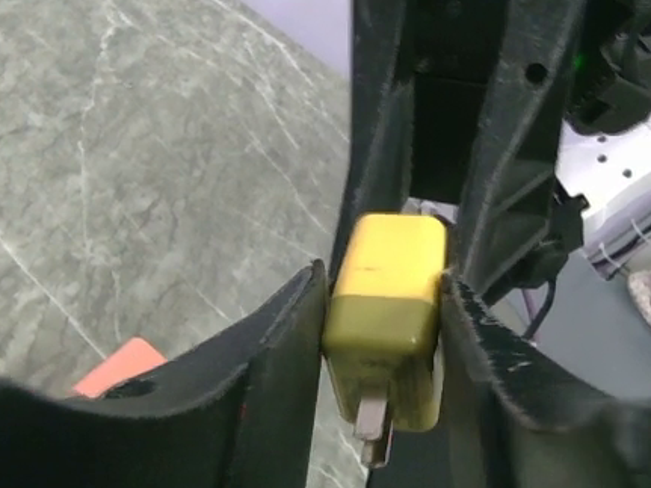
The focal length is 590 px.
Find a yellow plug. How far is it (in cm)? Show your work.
Location: (384, 307)
Opposite edges: (378, 466), (387, 215)
Span in pixels = sqrt((387 - 378)**2 + (466 - 215)**2) = 251 px
True span ~ 6.3 cm
Distance from the camera = focal length * true span / span in pixels = 590 * 6.3 / 251 = 14.8 cm
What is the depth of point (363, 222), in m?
0.161
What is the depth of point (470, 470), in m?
0.075
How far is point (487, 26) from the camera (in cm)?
18.2
